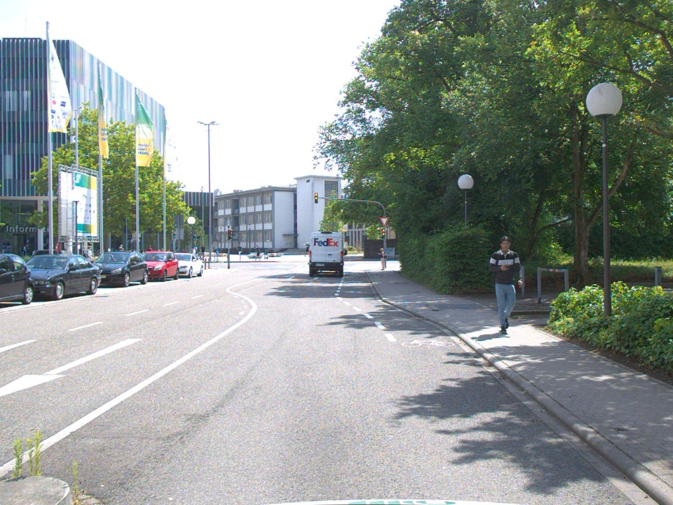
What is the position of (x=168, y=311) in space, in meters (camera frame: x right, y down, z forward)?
(-4.31, 1.43, 17.65)

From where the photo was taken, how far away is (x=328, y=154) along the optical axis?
43741mm

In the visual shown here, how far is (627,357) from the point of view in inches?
353

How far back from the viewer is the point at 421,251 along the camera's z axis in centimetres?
3135

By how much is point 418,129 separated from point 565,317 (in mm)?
17751

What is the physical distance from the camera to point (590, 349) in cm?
996

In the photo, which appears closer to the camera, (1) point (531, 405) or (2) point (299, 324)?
(1) point (531, 405)

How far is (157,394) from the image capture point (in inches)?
287

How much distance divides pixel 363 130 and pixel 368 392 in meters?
38.3

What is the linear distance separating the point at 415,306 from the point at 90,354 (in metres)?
9.84

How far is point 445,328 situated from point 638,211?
15482mm

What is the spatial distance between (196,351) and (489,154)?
12.9 m

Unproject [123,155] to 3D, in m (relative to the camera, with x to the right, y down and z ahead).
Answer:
(-17.03, -7.43, 55.12)

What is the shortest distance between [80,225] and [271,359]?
27.4 meters

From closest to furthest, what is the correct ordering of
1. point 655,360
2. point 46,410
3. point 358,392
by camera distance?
point 46,410 → point 358,392 → point 655,360

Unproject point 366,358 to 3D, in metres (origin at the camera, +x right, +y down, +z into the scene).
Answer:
(0.43, 1.47, 9.87)

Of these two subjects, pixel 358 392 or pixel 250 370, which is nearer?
pixel 358 392

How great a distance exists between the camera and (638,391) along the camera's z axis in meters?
6.94

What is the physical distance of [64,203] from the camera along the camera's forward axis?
34.1 m

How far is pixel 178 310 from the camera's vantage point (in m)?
17.6

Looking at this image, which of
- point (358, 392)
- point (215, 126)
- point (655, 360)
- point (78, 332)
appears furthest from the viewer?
point (215, 126)

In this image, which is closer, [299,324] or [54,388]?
[54,388]

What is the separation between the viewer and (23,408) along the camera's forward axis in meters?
6.66
